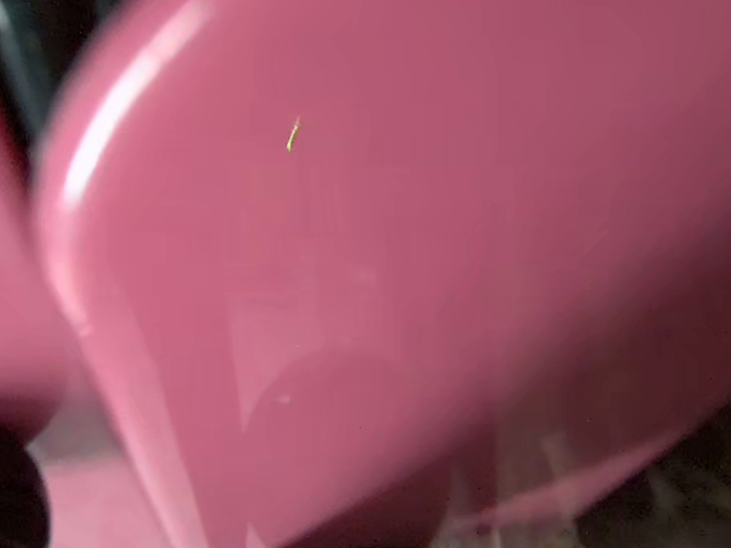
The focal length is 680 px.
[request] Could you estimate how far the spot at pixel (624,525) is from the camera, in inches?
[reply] 3.8
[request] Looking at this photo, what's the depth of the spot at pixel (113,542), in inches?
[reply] 5.7
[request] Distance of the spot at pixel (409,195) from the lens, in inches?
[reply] 1.8
